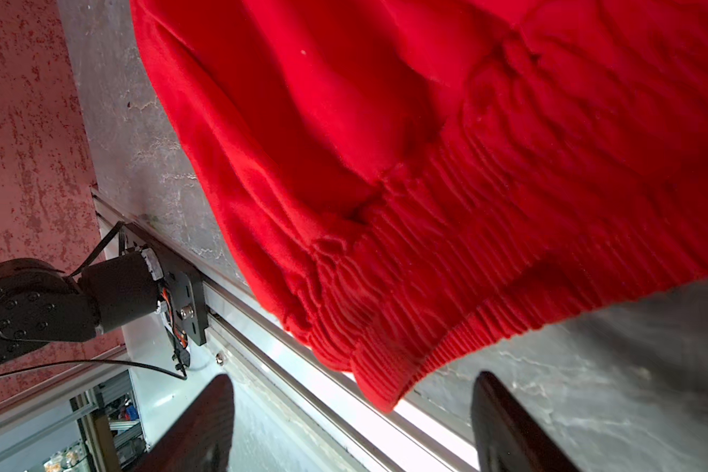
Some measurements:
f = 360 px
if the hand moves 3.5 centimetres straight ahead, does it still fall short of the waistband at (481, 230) no
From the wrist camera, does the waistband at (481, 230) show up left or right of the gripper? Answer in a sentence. Measured against the claw, the waistband at (481, 230) lies right.
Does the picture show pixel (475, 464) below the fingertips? Yes.
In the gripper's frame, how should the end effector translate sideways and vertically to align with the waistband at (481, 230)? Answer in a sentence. In the gripper's frame, pointing the fingers straight at the waistband at (481, 230) calls for a shift of 3.5 centimetres right and 3.7 centimetres up.
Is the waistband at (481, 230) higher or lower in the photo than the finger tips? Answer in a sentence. In the photo, the waistband at (481, 230) appears higher than the finger tips.
